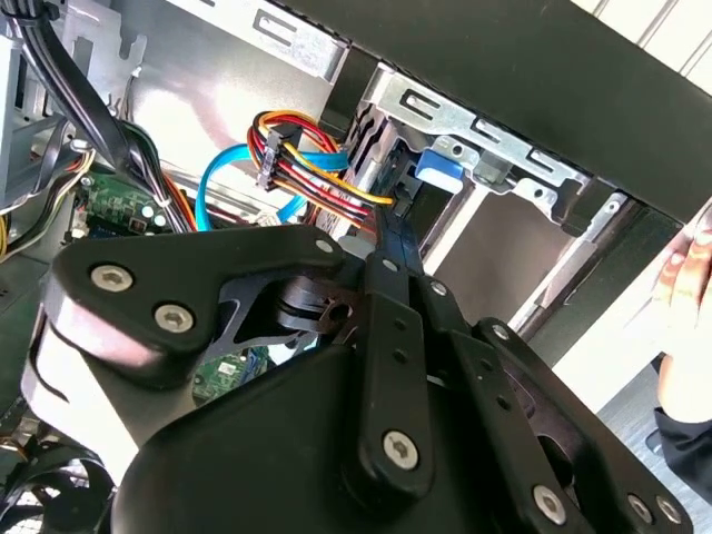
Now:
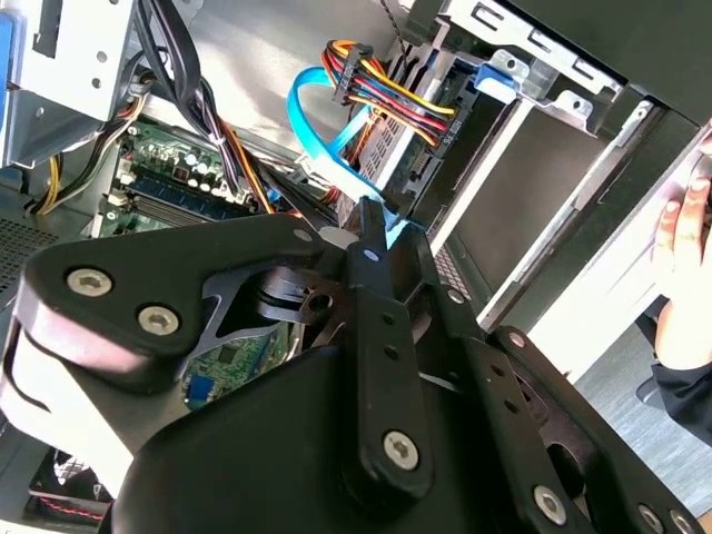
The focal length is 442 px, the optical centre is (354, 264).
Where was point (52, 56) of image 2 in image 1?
out of view
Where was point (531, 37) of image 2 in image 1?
[474, 126]
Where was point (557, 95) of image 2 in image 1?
[516, 181]
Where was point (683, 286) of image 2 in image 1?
[682, 342]
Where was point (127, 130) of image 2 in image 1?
[80, 181]
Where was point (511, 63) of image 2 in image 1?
[457, 150]
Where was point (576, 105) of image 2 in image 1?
[538, 193]
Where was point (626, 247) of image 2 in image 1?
[624, 300]
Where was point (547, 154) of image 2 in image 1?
[522, 223]
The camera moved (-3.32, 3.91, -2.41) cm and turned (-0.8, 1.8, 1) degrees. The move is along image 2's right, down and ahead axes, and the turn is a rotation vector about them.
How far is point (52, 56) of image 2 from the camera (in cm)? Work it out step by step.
Same point in image 1: out of view, so can't triangulate
Estimated depth ~ 15.9 cm
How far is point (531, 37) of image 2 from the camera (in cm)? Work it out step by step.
Same point in image 1: (474, 126)
Lens distortion: small
Corrected for the turn = (474, 126) rotated by (0.8, -1.8, -1) degrees = (457, 118)
Disparity in y = 118 - 37 = 81 px
Pixels from centre = 118 - 264 = -146 px
Depth = (focal length * move down - pixels from centre * move ahead) / disparity = (442 * 3.91 - (-146) * (-2.41)) / 81 = (1728.22 - 351.86) / 81 = 1376.36 / 81 = 17.0 cm
